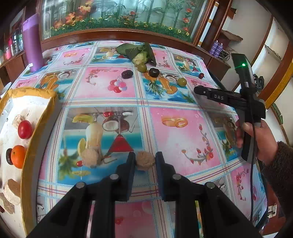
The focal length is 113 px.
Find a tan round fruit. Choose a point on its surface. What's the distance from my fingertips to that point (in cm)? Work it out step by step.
Where the fingertips would meet: pixel (144, 155), depth ≈ 13.1 cm
Tan round fruit: pixel (145, 160), depth ≈ 11.2 cm
Forward = object depth - fingertip depth = 11.2 - 13.1 = -1.9 cm
Right of the fingertips ≈ 0.1 cm
Down from the fingertips ≈ 0.1 cm
Total distance = √(forward² + right² + down²) = √((-1.9)² + 0.1² + 0.1²) = 1.9 cm
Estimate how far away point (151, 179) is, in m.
0.135
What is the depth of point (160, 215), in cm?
10.9
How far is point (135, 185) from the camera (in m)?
0.128
